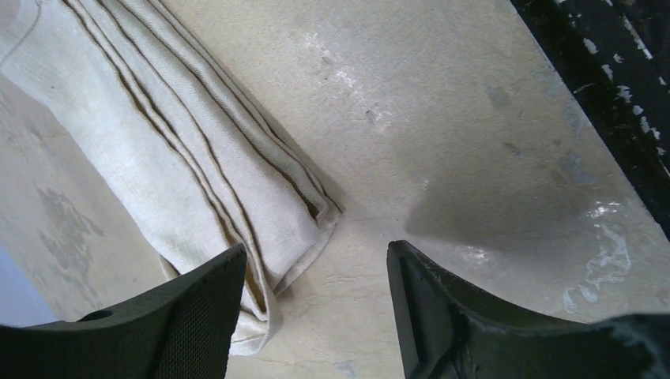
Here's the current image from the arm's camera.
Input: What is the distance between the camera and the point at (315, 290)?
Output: 20.5 cm.
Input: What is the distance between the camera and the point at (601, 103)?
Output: 10.5 cm.
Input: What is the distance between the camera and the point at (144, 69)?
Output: 19.0 cm.
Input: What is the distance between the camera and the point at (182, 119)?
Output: 19.0 cm.
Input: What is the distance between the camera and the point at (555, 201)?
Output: 12.4 cm.
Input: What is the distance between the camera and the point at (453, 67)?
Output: 12.3 cm.
